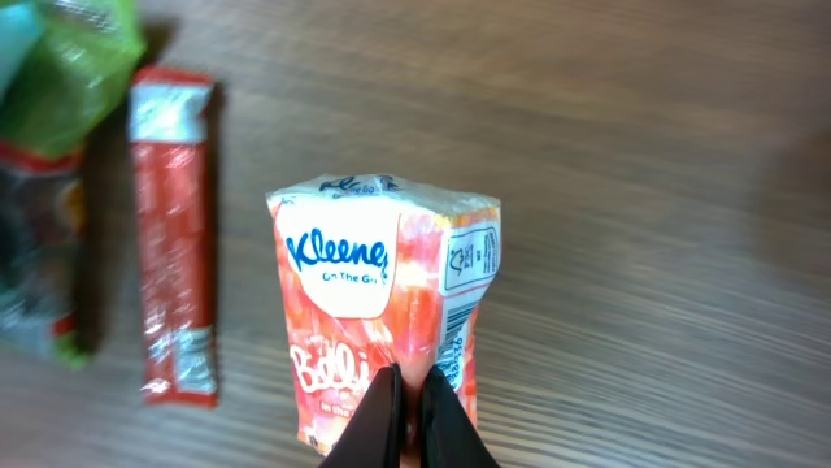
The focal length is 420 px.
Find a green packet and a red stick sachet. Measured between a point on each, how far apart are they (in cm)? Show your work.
Green packet: at (70, 83), depth ~ 17.4 cm
Red stick sachet: at (172, 91), depth ~ 17.3 cm
Gap across the image ~ 4.3 cm
Depth gap = 17.4 - 17.3 = 0.1 cm
Total distance = sqrt(gap across the image**2 + depth gap**2) = sqrt(4.3**2 + 0.1**2) = 4.3 cm
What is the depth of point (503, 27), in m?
0.170
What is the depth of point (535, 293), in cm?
18.2
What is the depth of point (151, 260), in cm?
18.4
